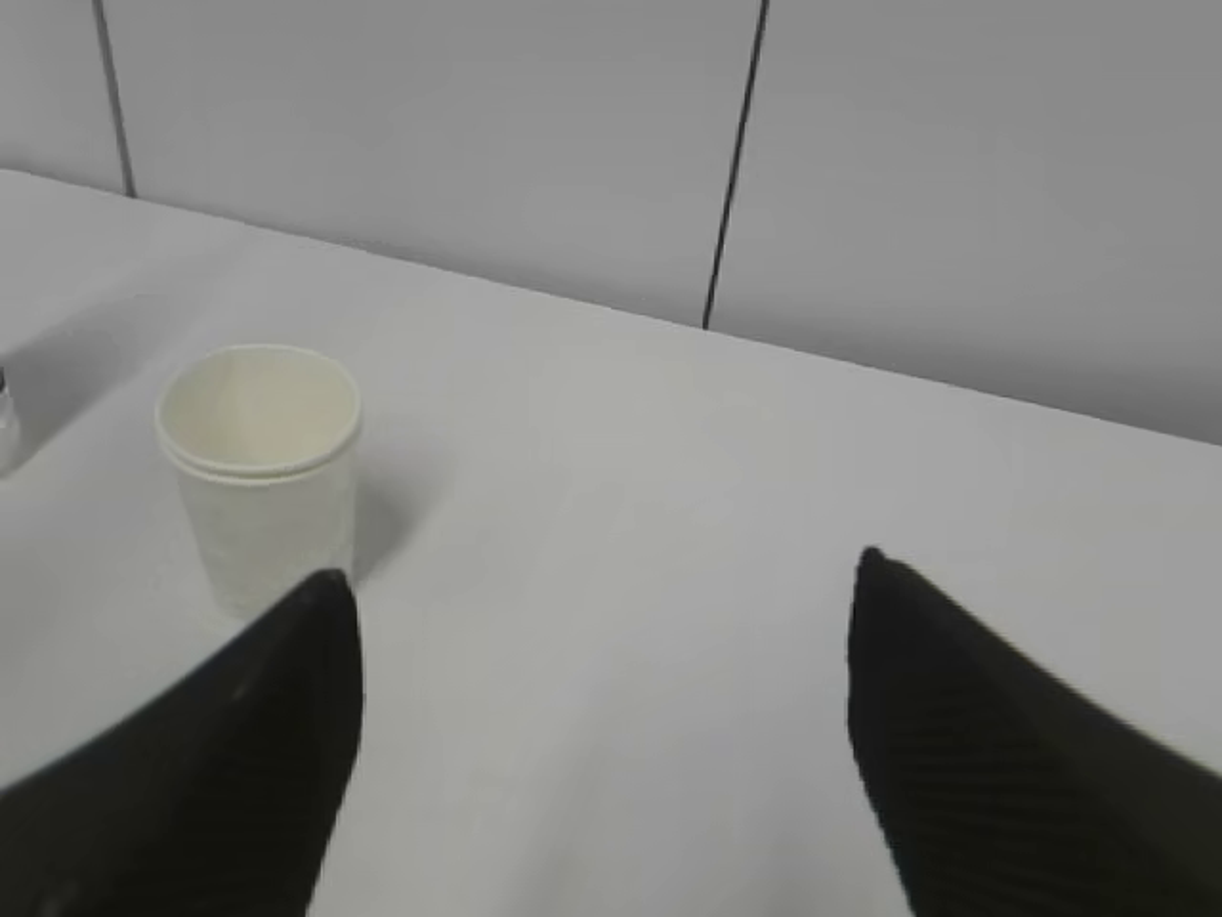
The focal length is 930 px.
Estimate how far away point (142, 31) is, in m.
0.573
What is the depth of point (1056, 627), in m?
0.402
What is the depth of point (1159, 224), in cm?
51.3
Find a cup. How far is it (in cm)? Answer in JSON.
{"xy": [262, 469], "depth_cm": 29.5}
